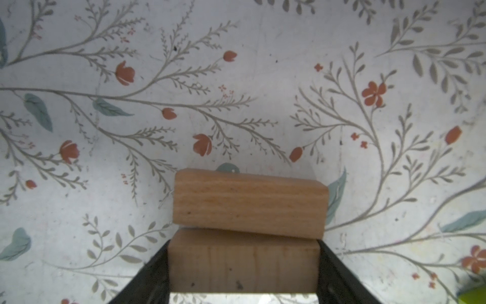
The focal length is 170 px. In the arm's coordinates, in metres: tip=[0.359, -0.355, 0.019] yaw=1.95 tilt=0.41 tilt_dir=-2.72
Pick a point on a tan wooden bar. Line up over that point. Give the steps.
Tan wooden bar: at (243, 262)
Going straight down, the gripper lands at: (241, 251)
Gap right in the picture ~ 0.001 m
Gap up in the picture ~ 0.000 m
Picture right, in the arm's axes = (cos(yaw), sin(yaw)) = (cos(1.95), sin(1.95)) = (-0.370, 0.929)
Picture up, in the arm's axes = (-sin(yaw), cos(yaw)) = (-0.929, -0.370)
Move = gap right * picture right + gap up * picture up = 0.001 * (-0.370, 0.929) + 0.000 * (-0.929, -0.370) = (0.000, 0.001) m
New position = tip + move = (0.359, -0.355) + (0.000, 0.001) = (0.359, -0.354) m
Distance to move = sqrt(0.000**2 + 0.001**2) = 0.001 m
Already lined up (within 0.02 m)? 0.001 < 0.02, so yes
